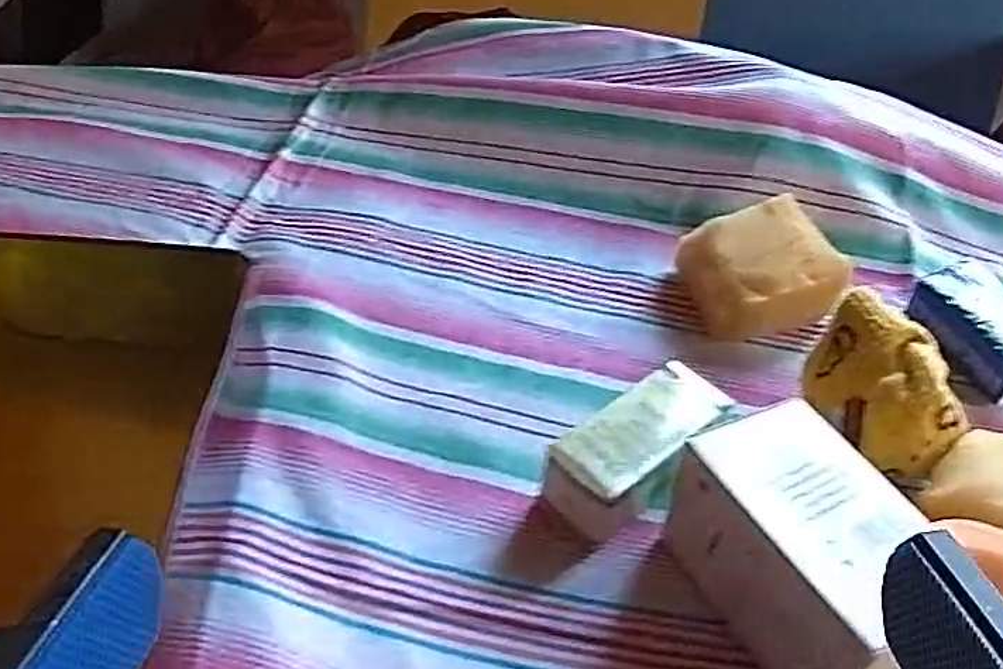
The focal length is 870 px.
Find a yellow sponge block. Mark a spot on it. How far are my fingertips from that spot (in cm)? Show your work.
Where the fingertips would meet: at (528, 518), depth: about 12.9 cm
Yellow sponge block: at (759, 267), depth: about 37.9 cm
Forward = object depth - fingertip depth = 37.9 - 12.9 = 25.0 cm
Right of the fingertips: about 10.6 cm
Down from the fingertips: about -4.2 cm
Distance = sqrt(forward^2 + right^2 + down^2) = sqrt(25.0^2 + 10.6^2 + (-4.2)^2) = 27.5 cm
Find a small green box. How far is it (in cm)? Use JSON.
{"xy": [625, 443], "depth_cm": 28.9}
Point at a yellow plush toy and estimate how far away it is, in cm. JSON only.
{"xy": [893, 387], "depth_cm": 30.5}
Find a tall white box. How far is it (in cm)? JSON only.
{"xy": [794, 563], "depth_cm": 22.9}
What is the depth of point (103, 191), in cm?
42.5
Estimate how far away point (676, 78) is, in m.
0.48
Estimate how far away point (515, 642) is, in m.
0.26
